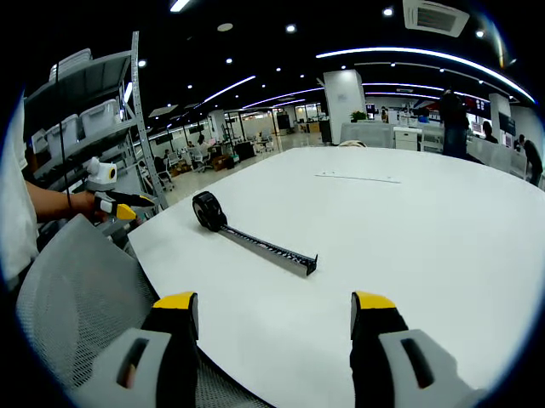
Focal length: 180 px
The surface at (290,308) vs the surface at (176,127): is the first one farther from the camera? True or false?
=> false
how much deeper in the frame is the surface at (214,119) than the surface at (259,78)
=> Looks like 0.9 m.
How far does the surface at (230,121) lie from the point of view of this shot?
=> I'd estimate 5.5 m.
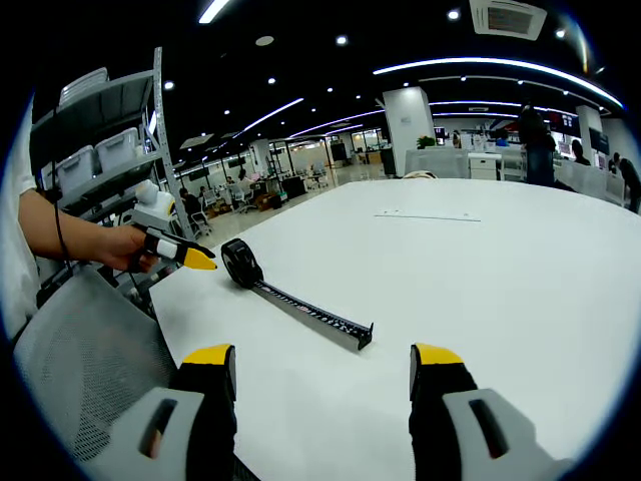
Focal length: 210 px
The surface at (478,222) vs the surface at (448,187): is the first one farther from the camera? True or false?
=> false
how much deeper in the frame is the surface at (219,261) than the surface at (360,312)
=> Looks like 0.3 m.
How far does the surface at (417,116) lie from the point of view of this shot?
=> I'd estimate 4.2 m.
